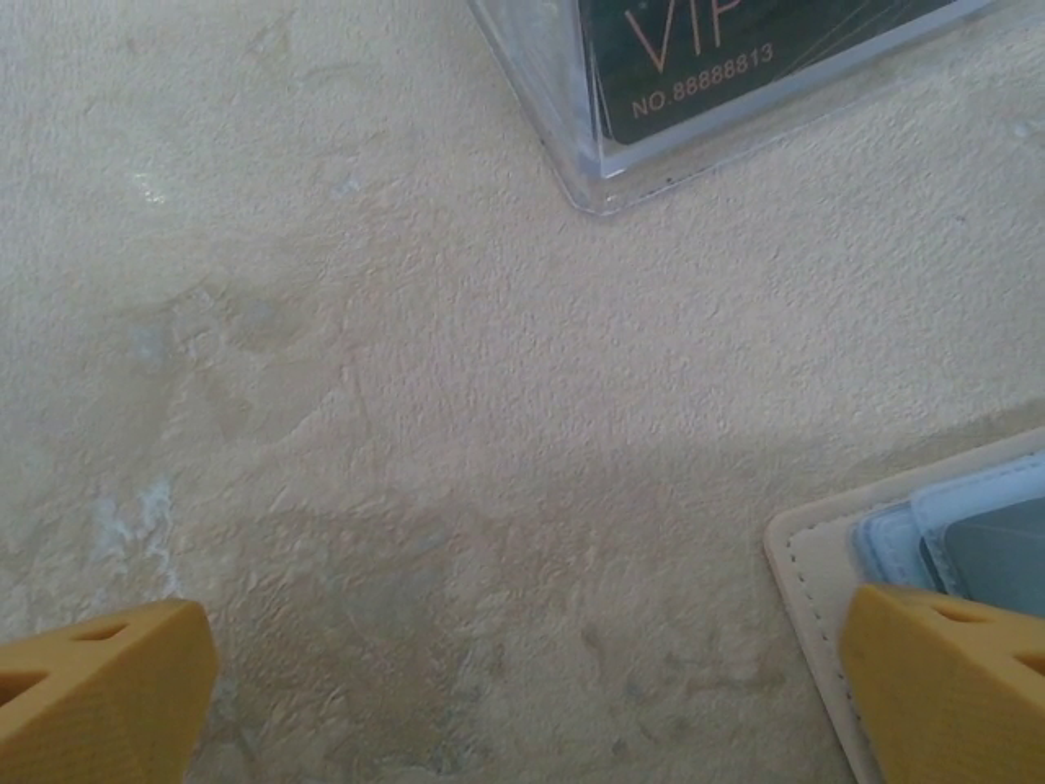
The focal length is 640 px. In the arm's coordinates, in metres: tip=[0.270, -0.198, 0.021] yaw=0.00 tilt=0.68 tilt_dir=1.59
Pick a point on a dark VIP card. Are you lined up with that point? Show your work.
Dark VIP card: at (735, 66)
Spot straight below the gripper: (522, 614)
Error right in the image: about 0.035 m
Error up in the image: about 0.085 m
Image right, in the arm's axes = (cos(yaw), sin(yaw)) = (cos(0.00), sin(0.00)) = (1.000, 0.000)
Image up, in the arm's axes = (-sin(yaw), cos(yaw)) = (0.000, 1.000)
Move = error right * image right + error up * image up = 0.035 * (1.000, 0.000) + 0.085 * (0.000, 1.000) = (0.035, 0.085) m
Target = tip + move = (0.270, -0.198) + (0.035, 0.085) = (0.305, -0.113) m
Distance to move = sqrt(0.035^2 + 0.085^2) = 0.092 m
Lined up (within 0.02 m)? 0.092 >= 0.02, so no
